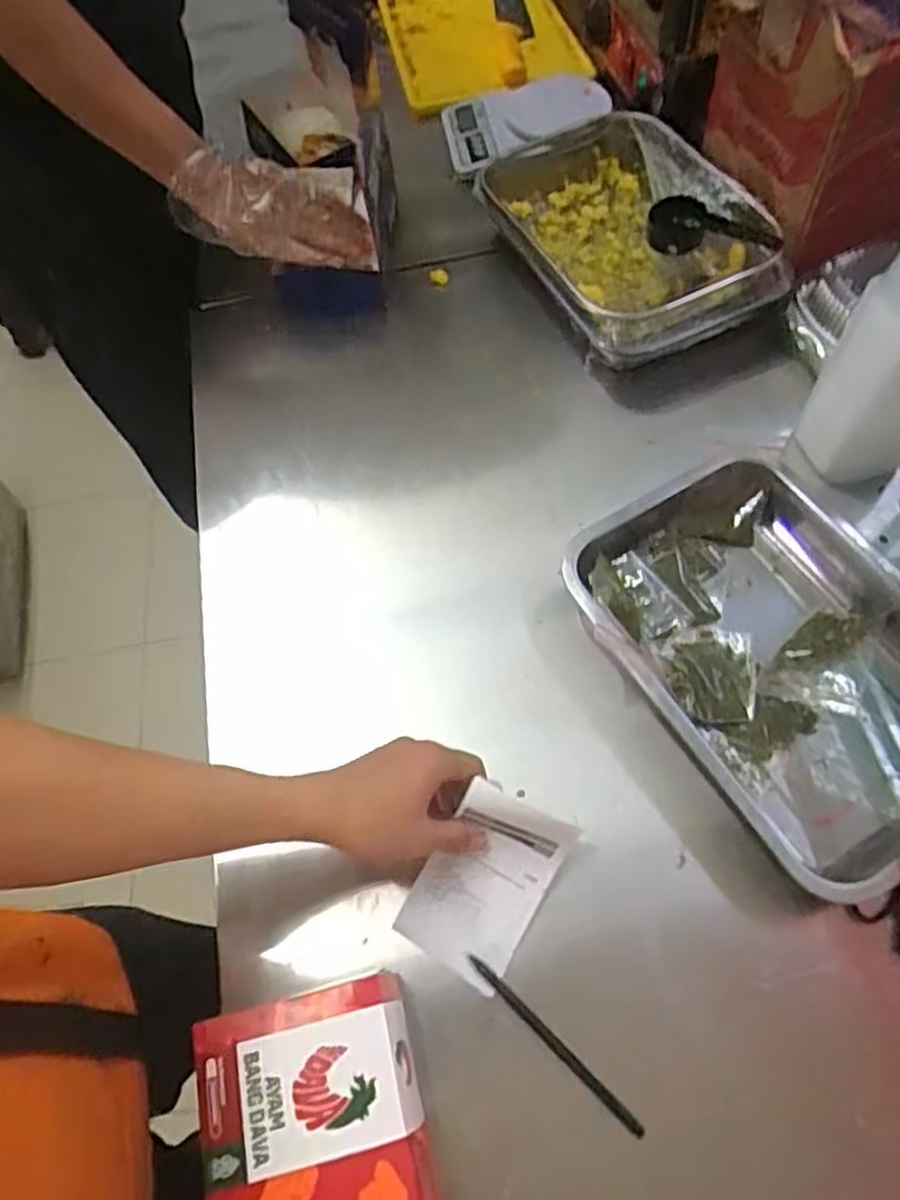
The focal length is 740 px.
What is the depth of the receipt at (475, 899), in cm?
49.3
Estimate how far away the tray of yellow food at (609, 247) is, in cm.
77.0
